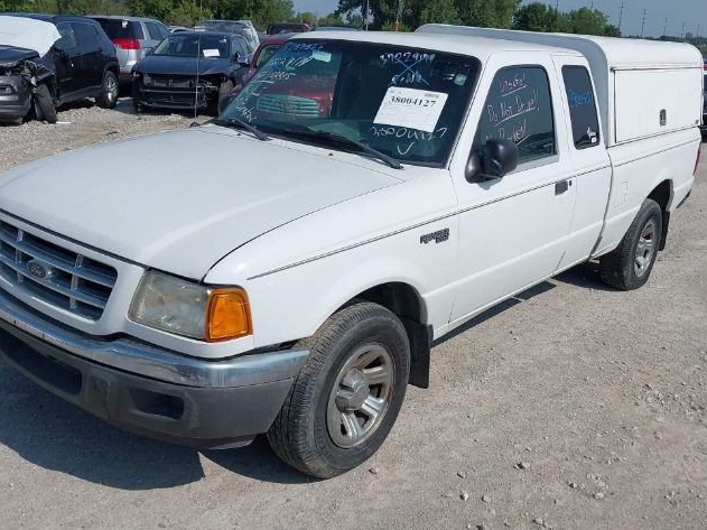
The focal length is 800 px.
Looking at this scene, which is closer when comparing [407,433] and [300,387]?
[300,387]

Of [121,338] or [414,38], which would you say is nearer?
[121,338]

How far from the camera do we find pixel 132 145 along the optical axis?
4.36 metres

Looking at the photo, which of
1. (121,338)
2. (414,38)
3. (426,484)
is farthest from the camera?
(414,38)

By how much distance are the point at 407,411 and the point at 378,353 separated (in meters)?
0.81

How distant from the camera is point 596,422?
436cm

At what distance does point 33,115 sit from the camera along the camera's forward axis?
1326cm

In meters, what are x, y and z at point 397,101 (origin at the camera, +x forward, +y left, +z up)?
(4.27, -0.23, 0.88)

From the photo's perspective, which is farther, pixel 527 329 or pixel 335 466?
pixel 527 329

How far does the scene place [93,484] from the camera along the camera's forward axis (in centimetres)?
355

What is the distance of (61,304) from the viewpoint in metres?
3.31

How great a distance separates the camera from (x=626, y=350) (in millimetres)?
5378

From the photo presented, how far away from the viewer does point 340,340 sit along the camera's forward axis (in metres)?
3.38

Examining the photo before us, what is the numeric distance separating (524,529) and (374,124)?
2.15 metres

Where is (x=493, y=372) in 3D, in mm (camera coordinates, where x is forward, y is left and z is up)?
(4928, -866, -664)

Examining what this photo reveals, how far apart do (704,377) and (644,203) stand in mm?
1699

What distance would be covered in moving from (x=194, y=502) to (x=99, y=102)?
44.7ft

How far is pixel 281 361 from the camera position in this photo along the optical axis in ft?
10.5

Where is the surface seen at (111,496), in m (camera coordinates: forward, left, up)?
(3.48, 1.04, -0.99)

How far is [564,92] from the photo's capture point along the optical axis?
16.1 ft

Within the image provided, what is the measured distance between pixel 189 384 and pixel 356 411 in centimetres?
98

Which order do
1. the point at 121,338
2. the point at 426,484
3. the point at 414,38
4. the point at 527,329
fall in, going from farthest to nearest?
the point at 527,329 → the point at 414,38 → the point at 426,484 → the point at 121,338

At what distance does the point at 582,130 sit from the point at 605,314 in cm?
161
